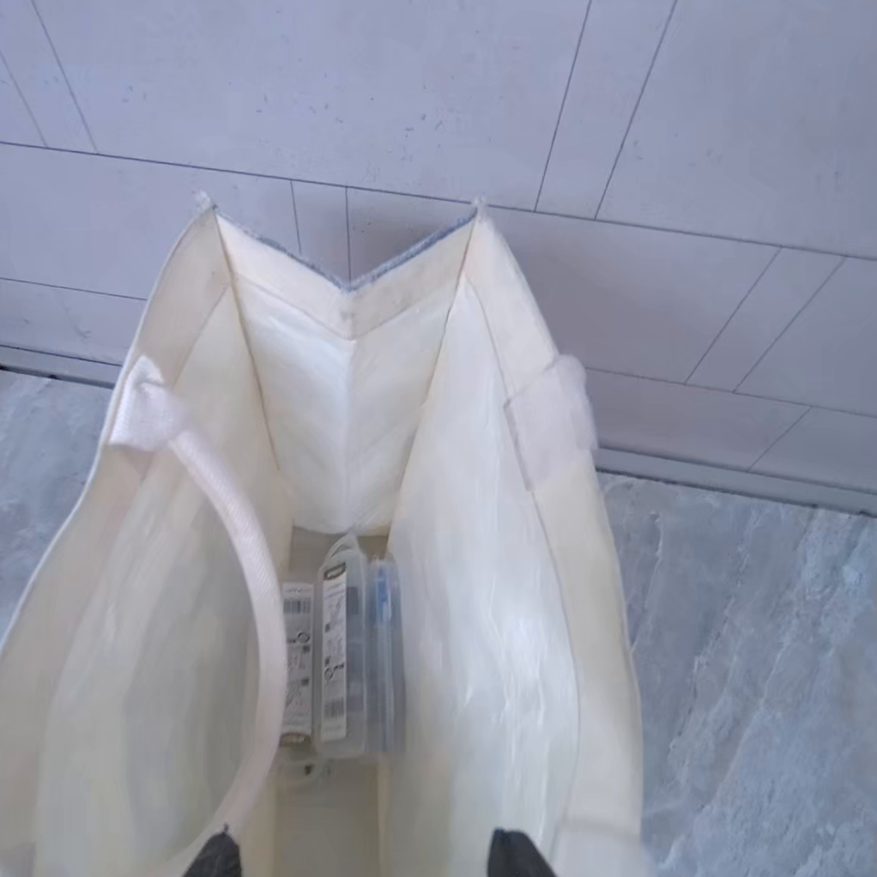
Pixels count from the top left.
| fingertip approach distance the tall cream canvas bag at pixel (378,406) (millimetres) | 239 |
| the tall cream canvas bag in-plane fingertip correction (millimetres; count right and up as positive) | 2, 4 |
